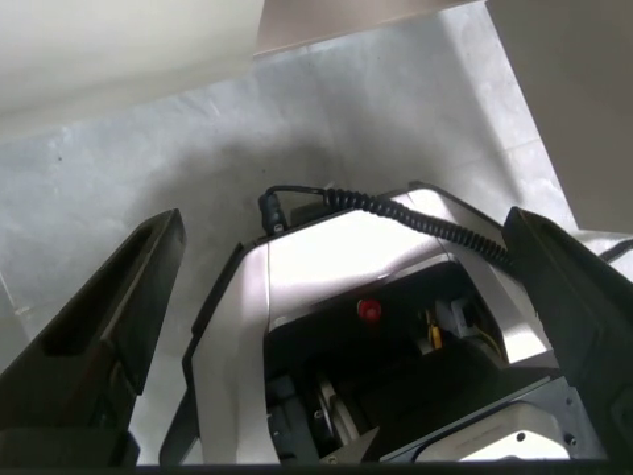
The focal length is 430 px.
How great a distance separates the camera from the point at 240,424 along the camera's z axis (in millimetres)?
483

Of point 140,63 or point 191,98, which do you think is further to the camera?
point 191,98

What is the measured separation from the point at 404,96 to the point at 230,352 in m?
0.502

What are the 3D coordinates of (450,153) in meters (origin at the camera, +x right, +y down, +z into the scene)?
(0.237, -0.149, 0.769)

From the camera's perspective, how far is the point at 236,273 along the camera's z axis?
1.519ft

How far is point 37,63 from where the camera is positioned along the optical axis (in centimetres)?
34.9

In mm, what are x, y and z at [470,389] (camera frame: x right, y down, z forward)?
(128, 127, 357)

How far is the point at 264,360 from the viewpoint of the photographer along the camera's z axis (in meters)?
0.475

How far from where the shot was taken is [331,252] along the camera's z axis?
1.562ft

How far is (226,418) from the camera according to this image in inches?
19.01

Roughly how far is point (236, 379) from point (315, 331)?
0.104 m

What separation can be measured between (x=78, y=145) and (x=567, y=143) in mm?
702

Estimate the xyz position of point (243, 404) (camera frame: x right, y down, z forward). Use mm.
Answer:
(-83, 188, 481)

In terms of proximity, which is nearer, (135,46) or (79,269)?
(135,46)

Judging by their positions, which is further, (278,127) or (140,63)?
(278,127)

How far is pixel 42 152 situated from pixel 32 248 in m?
0.144

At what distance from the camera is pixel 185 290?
693 millimetres

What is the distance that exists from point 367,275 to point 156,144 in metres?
0.383

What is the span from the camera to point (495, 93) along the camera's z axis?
0.761m

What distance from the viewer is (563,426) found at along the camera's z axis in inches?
13.45

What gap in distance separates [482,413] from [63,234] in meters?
0.612
